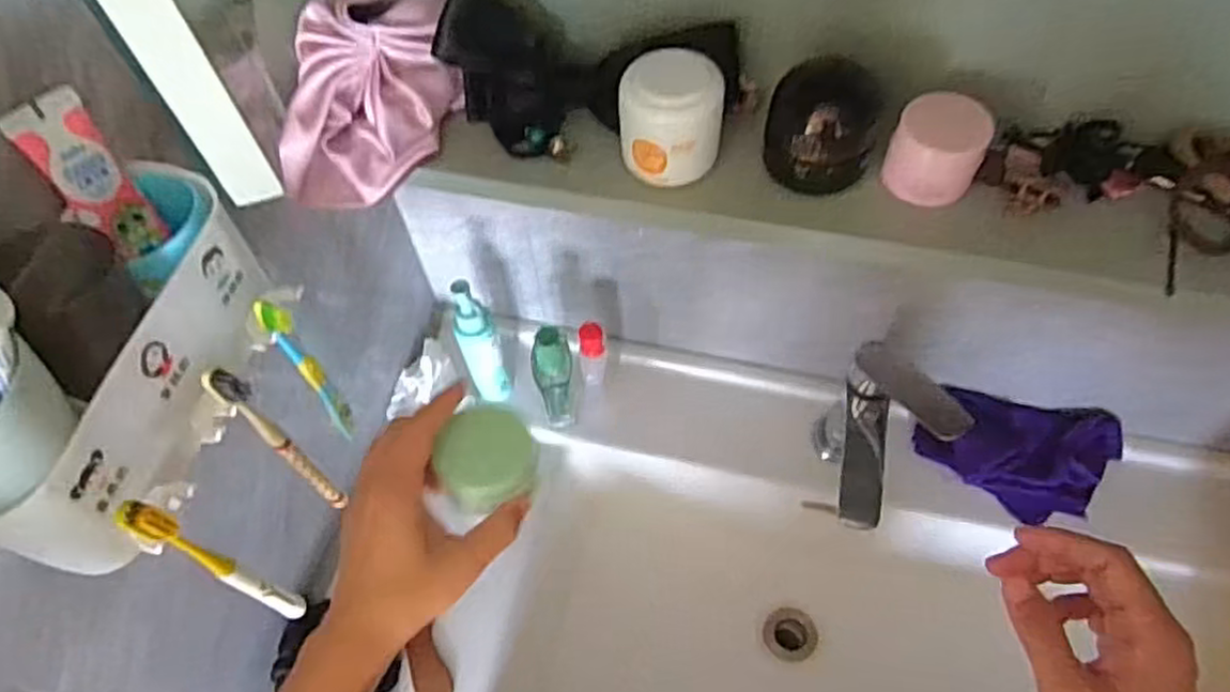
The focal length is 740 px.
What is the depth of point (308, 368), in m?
0.453
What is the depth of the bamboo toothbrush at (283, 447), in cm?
45.1
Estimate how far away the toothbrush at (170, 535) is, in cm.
41.5
